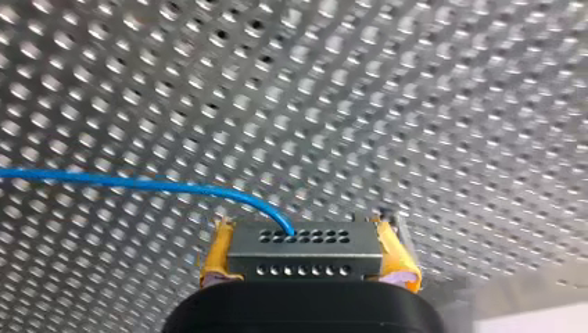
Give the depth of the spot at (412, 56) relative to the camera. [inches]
9.4
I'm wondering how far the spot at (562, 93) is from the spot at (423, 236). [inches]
5.3
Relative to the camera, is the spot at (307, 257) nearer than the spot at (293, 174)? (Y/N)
Y
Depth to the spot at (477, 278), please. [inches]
14.1
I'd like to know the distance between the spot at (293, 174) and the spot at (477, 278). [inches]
7.6
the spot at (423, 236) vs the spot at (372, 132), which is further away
spot at (423, 236)
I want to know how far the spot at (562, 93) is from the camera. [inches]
10.1
